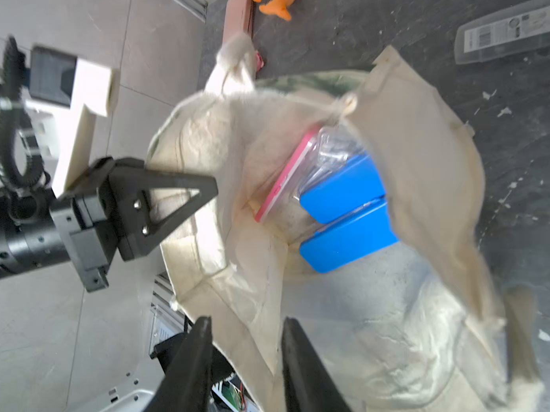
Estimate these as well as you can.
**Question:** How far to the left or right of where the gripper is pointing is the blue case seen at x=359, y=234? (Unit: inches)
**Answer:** right 4.9 inches

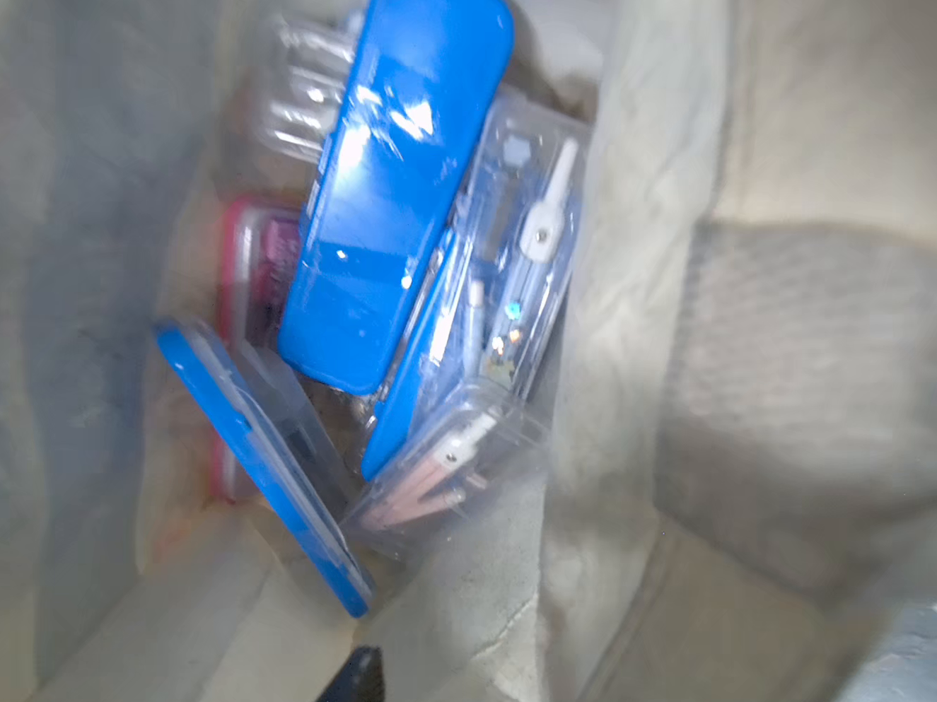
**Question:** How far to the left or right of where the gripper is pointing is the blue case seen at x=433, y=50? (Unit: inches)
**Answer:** left 0.9 inches

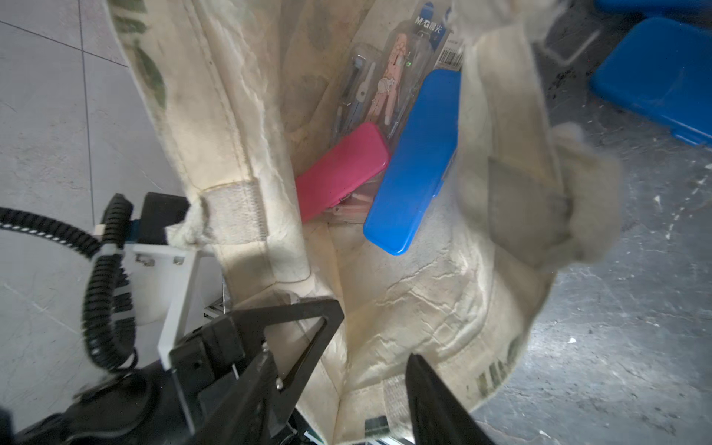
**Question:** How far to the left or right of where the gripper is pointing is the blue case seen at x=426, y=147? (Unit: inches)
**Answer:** right 2.7 inches

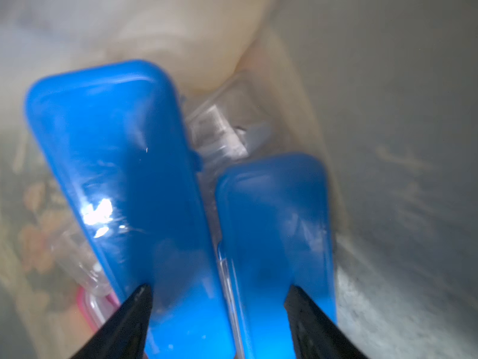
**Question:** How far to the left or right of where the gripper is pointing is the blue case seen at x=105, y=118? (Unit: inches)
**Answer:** left 1.8 inches

